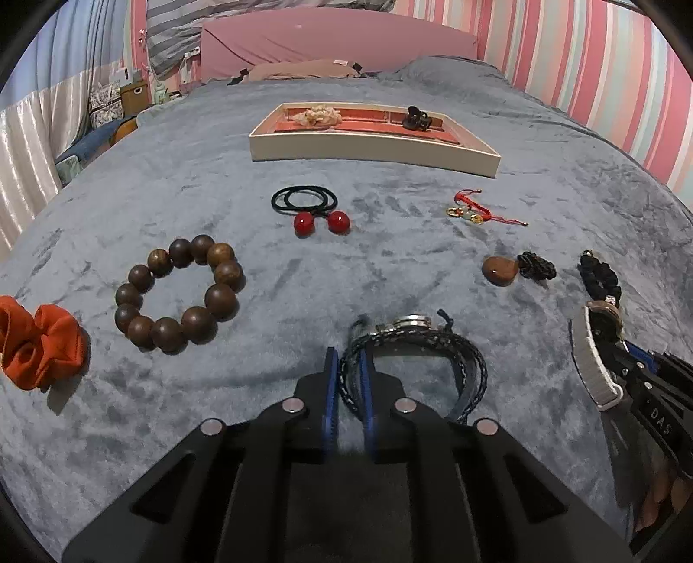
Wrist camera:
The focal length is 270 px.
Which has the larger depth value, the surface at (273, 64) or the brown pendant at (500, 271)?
The surface at (273, 64).

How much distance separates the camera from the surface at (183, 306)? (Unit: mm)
144 mm.

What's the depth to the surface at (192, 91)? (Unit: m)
1.049 m.

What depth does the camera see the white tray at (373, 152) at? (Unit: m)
0.289 m.

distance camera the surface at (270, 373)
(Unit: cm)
12.1 cm.

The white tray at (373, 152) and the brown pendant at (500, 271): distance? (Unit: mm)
207 mm.

